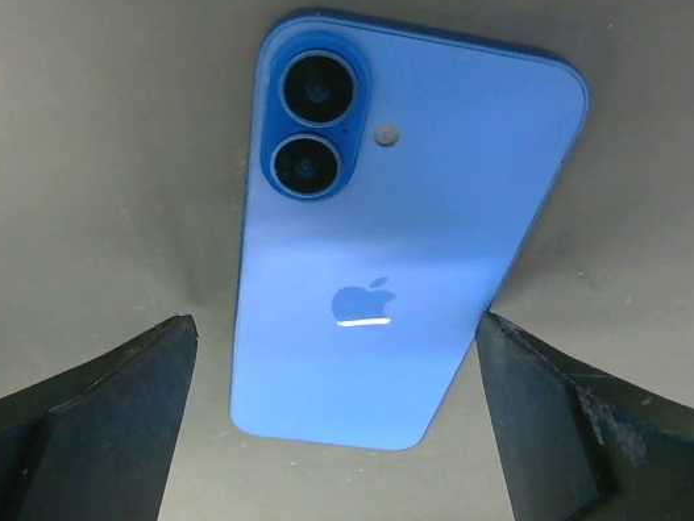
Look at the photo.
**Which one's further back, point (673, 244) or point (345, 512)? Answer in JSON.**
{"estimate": "point (345, 512)"}

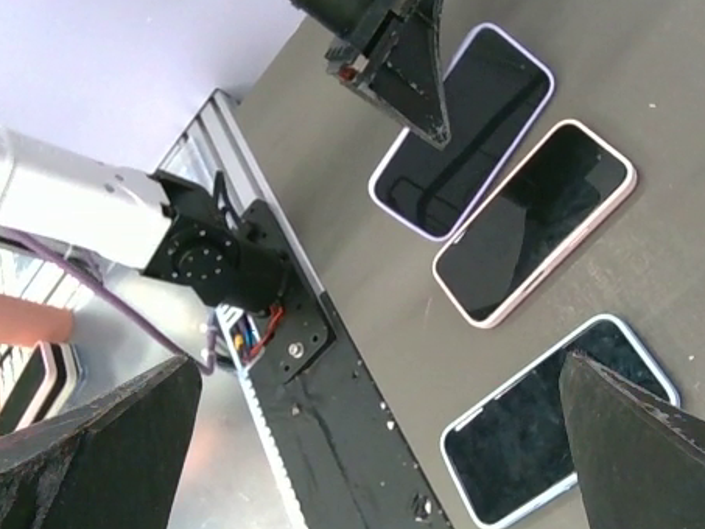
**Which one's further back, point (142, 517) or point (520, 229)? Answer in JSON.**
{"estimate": "point (520, 229)"}

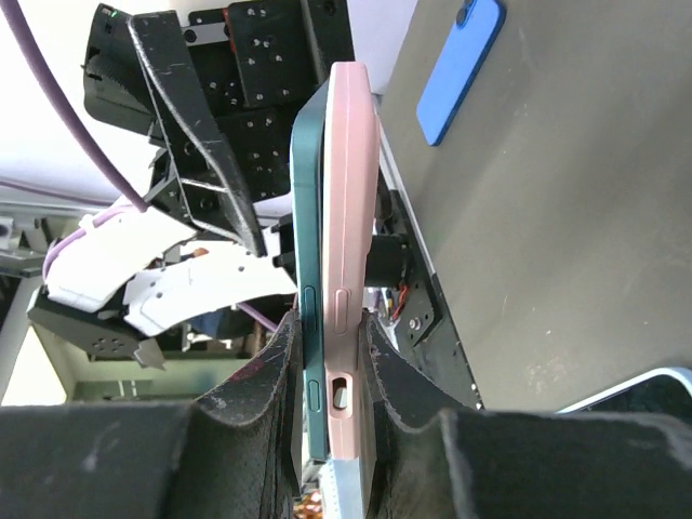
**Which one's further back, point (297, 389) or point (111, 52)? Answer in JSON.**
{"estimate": "point (111, 52)"}

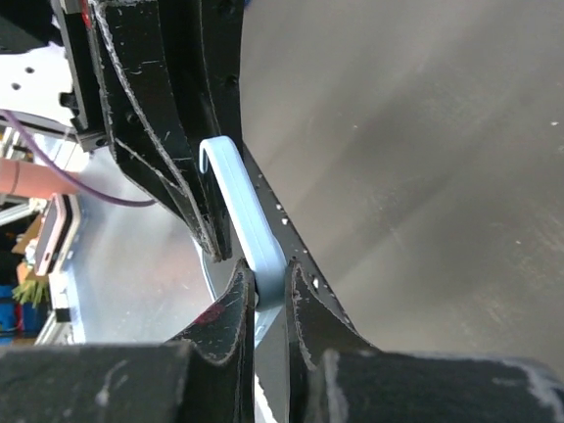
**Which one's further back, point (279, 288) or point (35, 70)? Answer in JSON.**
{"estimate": "point (35, 70)"}

